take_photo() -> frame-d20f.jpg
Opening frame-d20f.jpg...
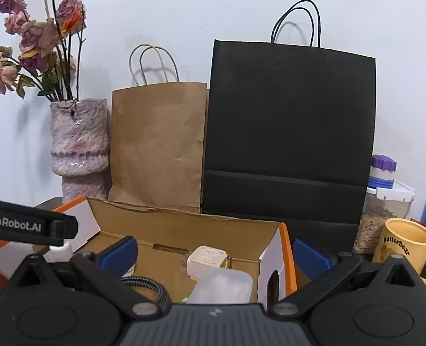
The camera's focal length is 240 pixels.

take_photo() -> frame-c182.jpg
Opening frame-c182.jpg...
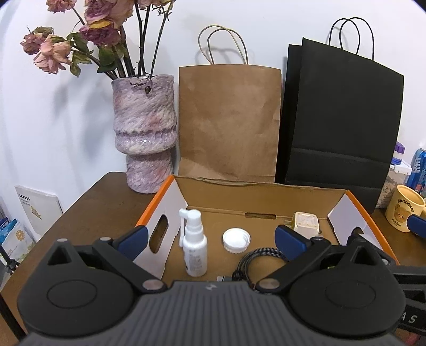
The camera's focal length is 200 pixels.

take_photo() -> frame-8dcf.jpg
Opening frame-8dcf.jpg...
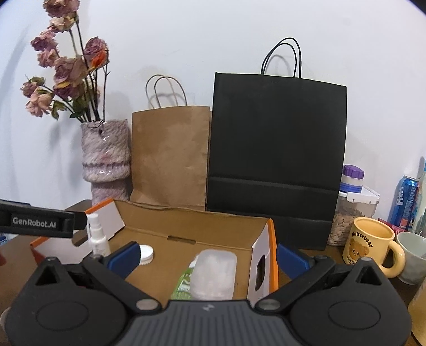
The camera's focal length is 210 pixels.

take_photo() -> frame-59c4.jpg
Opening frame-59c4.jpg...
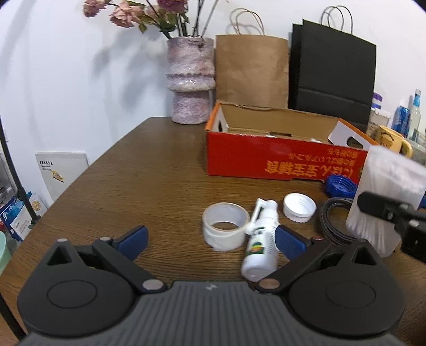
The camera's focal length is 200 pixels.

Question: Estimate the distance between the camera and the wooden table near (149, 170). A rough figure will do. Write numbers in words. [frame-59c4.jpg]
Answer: three hundred seventeen millimetres

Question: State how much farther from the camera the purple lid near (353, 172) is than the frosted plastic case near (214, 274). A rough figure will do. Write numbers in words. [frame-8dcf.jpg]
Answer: one hundred fifty-three millimetres

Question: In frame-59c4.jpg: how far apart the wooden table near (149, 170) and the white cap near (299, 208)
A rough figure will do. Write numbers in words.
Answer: two hundred thirty-five millimetres

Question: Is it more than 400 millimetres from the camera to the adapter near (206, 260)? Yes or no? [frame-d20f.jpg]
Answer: no

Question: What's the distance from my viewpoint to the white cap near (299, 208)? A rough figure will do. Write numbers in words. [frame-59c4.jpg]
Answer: two hundred nineteen millimetres

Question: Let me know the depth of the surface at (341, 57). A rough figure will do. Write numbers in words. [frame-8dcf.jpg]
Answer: three hundred eighty-six millimetres

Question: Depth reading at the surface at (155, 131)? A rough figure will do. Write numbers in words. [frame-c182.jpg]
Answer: three hundred forty-eight millimetres

